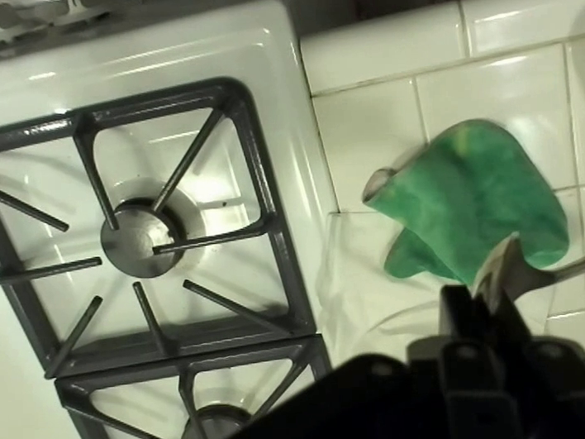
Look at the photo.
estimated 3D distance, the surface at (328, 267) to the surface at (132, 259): 170 millimetres
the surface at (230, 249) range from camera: 537 millimetres
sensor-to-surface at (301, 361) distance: 543 millimetres
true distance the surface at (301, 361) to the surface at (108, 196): 220 millimetres
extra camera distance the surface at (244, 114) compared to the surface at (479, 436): 399 millimetres
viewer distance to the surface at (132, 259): 545 millimetres
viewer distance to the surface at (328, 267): 517 millimetres
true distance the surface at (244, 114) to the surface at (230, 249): 119 millimetres
